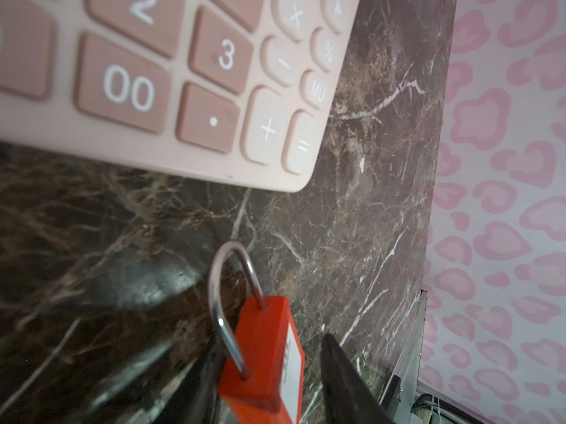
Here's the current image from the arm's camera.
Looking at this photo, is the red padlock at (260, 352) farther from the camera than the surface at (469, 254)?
Nope

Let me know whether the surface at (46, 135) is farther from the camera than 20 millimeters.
Yep

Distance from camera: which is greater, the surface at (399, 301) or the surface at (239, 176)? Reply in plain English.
The farther one is the surface at (399, 301).

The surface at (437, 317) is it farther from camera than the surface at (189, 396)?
Yep

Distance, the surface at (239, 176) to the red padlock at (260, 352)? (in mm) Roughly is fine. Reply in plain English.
Around 61 millimeters.

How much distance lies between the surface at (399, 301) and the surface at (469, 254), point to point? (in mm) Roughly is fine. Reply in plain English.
Around 245 millimeters.

